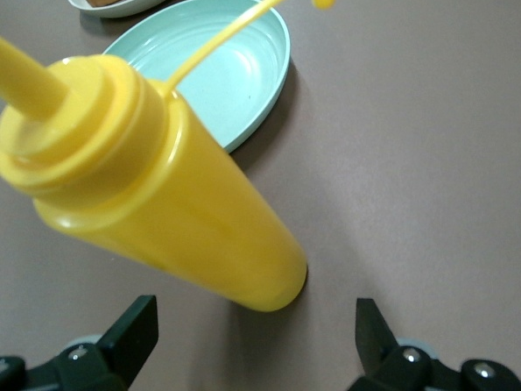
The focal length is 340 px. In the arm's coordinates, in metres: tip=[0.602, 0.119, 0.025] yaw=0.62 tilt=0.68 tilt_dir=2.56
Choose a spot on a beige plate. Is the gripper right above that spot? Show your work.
Beige plate: pixel (132, 7)
Spot straight below the gripper: (260, 305)
Gap right in the image ~ -0.154 m
Gap up in the image ~ 0.318 m
Image right, in the arm's axes = (cos(yaw), sin(yaw)) = (cos(0.62), sin(0.62)) = (0.814, 0.581)
Image up, in the arm's axes = (-sin(yaw), cos(yaw)) = (-0.581, 0.814)
Move = gap right * image right + gap up * image up = -0.154 * (0.814, 0.581) + 0.318 * (-0.581, 0.814) = (-0.310, 0.169) m
Target = tip + move = (0.602, 0.119) + (-0.310, 0.169) = (0.292, 0.288) m
Length of the move = sqrt((-0.310)**2 + 0.169**2) = 0.353 m
Lined up (within 0.02 m)? 0.353 >= 0.02, so no
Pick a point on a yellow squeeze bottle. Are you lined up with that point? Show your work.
Yellow squeeze bottle: pixel (148, 181)
Spot straight below the gripper: (260, 305)
Gap right in the image ~ 0.012 m (measured in the arm's xy plane; from this camera angle, the point appears left of the landing spot)
Gap up in the image ~ 0.010 m
Image right, in the arm's axes = (cos(yaw), sin(yaw)) = (cos(0.62), sin(0.62)) = (0.814, 0.581)
Image up, in the arm's axes = (-sin(yaw), cos(yaw)) = (-0.581, 0.814)
Move = gap right * image right + gap up * image up = 0.012 * (0.814, 0.581) + 0.010 * (-0.581, 0.814) = (0.004, 0.015) m
Target = tip + move = (0.602, 0.119) + (0.004, 0.015) = (0.606, 0.134) m
Length of the move = sqrt(0.004**2 + 0.015**2) = 0.016 m
Lined up (within 0.02 m)? 0.016 < 0.02, so yes
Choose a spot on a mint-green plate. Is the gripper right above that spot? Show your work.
Mint-green plate: pixel (223, 71)
Spot straight below the gripper: (260, 305)
Gap right in the image ~ -0.044 m
Gap up in the image ~ 0.197 m
Image right, in the arm's axes = (cos(yaw), sin(yaw)) = (cos(0.62), sin(0.62)) = (0.814, 0.581)
Image up, in the arm's axes = (-sin(yaw), cos(yaw)) = (-0.581, 0.814)
Move = gap right * image right + gap up * image up = -0.044 * (0.814, 0.581) + 0.197 * (-0.581, 0.814) = (-0.150, 0.135) m
Target = tip + move = (0.602, 0.119) + (-0.150, 0.135) = (0.452, 0.254) m
Length of the move = sqrt((-0.150)**2 + 0.135**2) = 0.202 m
Lined up (within 0.02 m)? 0.202 >= 0.02, so no
